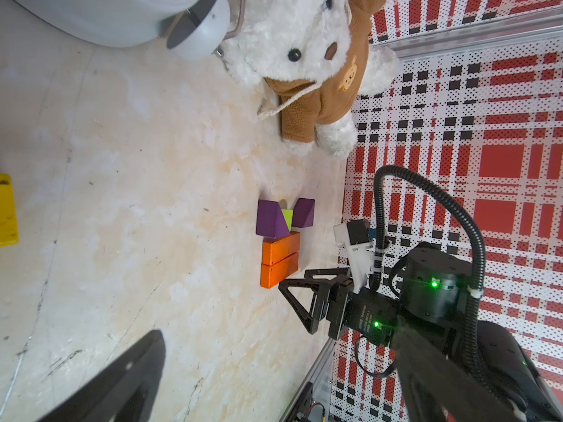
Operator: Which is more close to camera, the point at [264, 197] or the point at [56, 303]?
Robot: The point at [56, 303].
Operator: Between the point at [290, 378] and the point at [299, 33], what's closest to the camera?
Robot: The point at [299, 33].
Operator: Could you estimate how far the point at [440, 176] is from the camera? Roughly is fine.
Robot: 23 inches.
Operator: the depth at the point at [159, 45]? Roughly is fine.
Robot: 6 inches.
